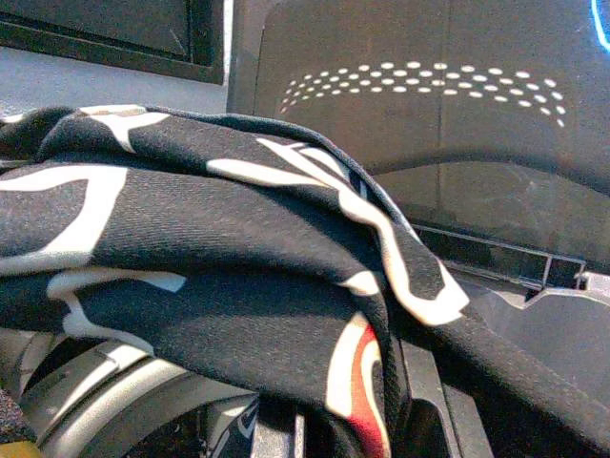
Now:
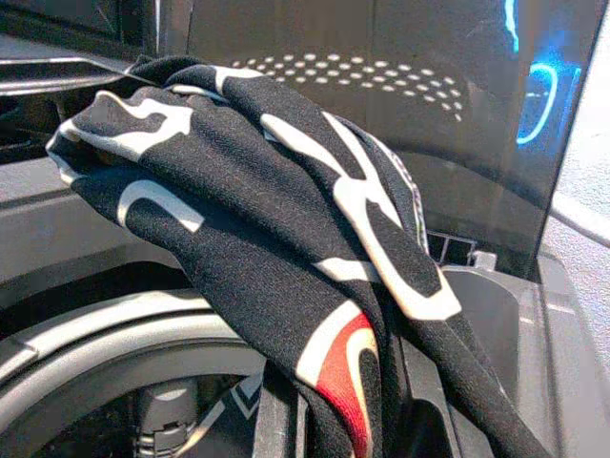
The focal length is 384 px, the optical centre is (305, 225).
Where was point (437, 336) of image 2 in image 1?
on the gripper
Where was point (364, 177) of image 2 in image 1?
moved
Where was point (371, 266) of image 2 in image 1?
moved
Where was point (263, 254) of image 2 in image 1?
moved
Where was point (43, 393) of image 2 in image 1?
[119, 408]
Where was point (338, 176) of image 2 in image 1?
moved
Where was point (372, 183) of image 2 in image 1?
moved
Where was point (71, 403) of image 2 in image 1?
[144, 420]
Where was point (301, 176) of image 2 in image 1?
moved
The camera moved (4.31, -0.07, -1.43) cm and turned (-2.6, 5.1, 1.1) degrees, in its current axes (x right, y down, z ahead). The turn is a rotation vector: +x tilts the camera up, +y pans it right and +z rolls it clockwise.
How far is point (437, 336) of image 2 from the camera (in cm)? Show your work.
Match in image 1: it moves with the camera, so can't triangulate
Depth ≈ 6.9 cm
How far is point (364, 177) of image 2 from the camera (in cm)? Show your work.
Match in image 1: it moved, so can't triangulate
Depth ≈ 7.8 cm
